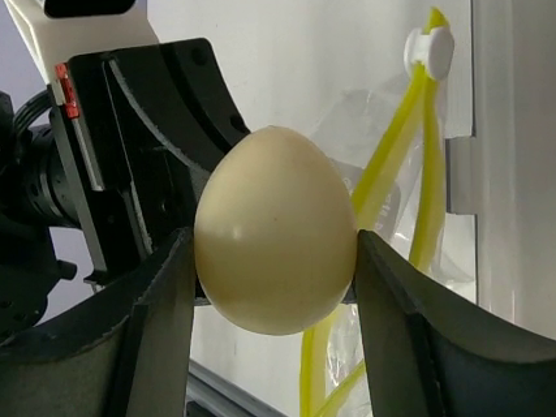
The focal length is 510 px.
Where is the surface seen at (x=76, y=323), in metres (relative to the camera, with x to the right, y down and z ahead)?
(-0.033, 0.019, 0.083)

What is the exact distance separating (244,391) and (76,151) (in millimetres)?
449

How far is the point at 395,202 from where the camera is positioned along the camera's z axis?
0.167 metres

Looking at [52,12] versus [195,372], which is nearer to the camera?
[52,12]

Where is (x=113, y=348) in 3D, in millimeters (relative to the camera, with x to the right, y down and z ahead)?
(-23, 20, 73)

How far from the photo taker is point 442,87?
14.5 centimetres

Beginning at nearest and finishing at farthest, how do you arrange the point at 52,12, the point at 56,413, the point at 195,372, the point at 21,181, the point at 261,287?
the point at 56,413
the point at 261,287
the point at 52,12
the point at 21,181
the point at 195,372

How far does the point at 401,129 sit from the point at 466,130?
0.082 m

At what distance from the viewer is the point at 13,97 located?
751 millimetres

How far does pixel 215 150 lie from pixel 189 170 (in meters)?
0.014

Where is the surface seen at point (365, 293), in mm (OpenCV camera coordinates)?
(21, 21, 125)

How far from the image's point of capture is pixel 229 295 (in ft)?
0.442

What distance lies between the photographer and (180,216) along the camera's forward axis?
0.203 m

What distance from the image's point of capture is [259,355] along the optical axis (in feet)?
1.783

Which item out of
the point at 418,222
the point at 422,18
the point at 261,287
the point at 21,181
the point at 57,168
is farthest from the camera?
the point at 422,18

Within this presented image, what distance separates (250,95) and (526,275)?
345 mm

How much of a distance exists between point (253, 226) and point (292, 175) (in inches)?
0.66

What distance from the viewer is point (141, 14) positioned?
0.212 m

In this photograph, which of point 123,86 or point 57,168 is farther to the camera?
point 57,168

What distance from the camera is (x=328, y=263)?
0.134 metres

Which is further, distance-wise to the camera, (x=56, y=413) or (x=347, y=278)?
(x=347, y=278)

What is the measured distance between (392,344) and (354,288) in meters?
0.050

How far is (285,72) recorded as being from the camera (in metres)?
0.488
